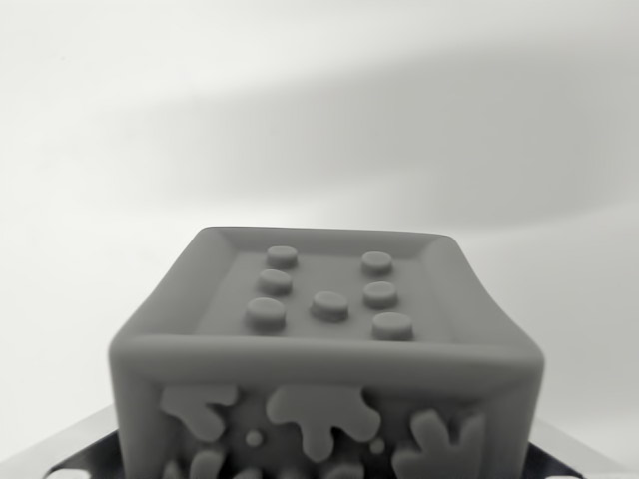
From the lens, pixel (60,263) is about 23.5 centimeters away.
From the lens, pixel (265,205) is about 22.6 centimeters away.
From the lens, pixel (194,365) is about 6.8 centimeters away.
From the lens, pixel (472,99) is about 21.1 centimeters away.
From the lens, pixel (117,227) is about 23.0 centimeters away.
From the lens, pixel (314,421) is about 7.2 centimeters away.
